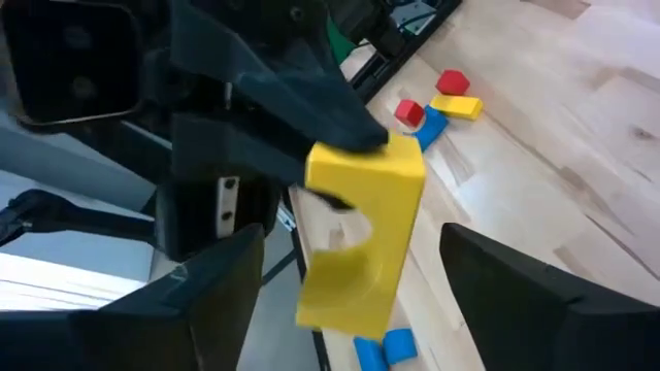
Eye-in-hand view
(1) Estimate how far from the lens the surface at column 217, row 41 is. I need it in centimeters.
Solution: 10.7 cm.
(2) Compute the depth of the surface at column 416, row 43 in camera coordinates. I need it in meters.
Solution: 0.589 m.
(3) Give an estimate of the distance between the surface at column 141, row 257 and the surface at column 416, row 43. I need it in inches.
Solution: 152.2 in.
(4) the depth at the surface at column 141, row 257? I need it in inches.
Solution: 141.8 in.
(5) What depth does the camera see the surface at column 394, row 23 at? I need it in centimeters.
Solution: 57.5 cm.
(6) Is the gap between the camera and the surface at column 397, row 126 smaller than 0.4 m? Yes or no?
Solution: No.
